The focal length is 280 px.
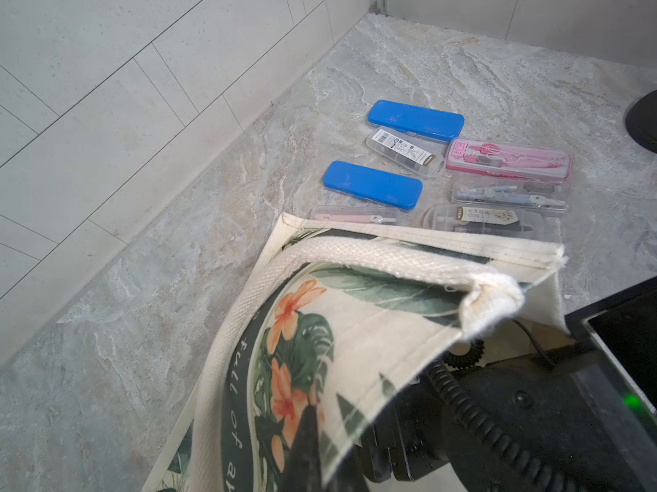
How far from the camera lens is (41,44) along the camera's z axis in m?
0.358

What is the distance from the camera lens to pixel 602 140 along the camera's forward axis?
40.0 centimetres

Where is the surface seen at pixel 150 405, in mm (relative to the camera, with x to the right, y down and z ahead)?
(-247, 208, 371)

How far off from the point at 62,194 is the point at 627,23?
3.145 feet

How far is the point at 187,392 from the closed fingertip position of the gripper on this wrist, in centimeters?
36.2

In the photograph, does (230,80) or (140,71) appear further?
(230,80)

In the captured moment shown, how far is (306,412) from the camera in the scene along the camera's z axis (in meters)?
0.084

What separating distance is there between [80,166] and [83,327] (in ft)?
0.827

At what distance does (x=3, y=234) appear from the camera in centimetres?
40.7

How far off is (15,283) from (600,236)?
0.857 m

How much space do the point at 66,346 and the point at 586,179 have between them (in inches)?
32.60

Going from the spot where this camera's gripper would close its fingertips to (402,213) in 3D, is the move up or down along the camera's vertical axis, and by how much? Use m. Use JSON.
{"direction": "up", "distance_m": 0.099}

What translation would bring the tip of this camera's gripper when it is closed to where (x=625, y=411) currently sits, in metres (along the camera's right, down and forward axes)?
(0.100, -0.003, -0.002)

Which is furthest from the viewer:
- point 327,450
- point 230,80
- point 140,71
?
point 230,80

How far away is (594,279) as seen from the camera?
0.323m

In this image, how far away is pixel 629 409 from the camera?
9.1 centimetres

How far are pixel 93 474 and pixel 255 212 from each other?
1.339 ft

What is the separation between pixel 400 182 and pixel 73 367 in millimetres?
589

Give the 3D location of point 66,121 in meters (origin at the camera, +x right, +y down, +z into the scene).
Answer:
(-0.386, -0.172, 0.406)

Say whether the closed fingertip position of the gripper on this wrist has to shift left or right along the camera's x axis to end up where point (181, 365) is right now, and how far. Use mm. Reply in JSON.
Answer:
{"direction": "left", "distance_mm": 211}

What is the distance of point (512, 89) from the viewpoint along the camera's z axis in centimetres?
47.6

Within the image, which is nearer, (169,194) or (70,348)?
(70,348)

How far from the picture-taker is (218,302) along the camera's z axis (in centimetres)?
42.1

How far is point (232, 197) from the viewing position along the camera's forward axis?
20.23 inches

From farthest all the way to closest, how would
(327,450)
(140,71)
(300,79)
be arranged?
(300,79)
(140,71)
(327,450)

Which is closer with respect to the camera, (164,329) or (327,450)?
(327,450)

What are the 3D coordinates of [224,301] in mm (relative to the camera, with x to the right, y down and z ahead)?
(-161, 80, 419)
